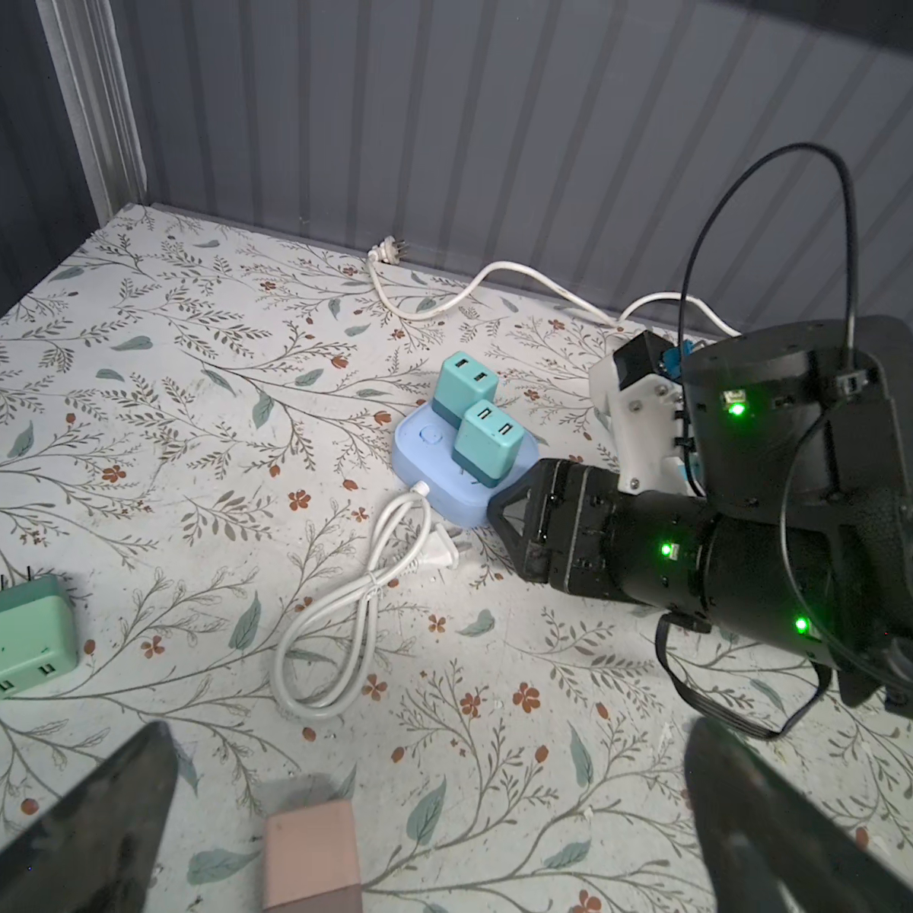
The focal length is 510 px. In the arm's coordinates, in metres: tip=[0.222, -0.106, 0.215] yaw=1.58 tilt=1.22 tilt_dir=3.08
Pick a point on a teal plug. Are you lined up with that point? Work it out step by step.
Teal plug: at (20, 622)
Spot straight below the gripper: (351, 876)
Error right in the image ≈ -0.179 m
Error up in the image ≈ 0.097 m
Image right, in the arm's axes = (cos(yaw), sin(yaw)) = (cos(1.58), sin(1.58)) = (-0.009, 1.000)
Image up, in the arm's axes = (-sin(yaw), cos(yaw)) = (-1.000, -0.009)
Move = error right × image right + error up × image up = -0.179 × (-0.009, 1.000) + 0.097 × (-1.000, -0.009) = (-0.095, -0.180) m
Goal = tip + move = (0.222, -0.106) + (-0.095, -0.180) = (0.127, -0.286) m
Distance to move = √((-0.095)² + (-0.180)²) = 0.204 m
Lined up (within 0.02 m)? 0.204 ≥ 0.02, so no
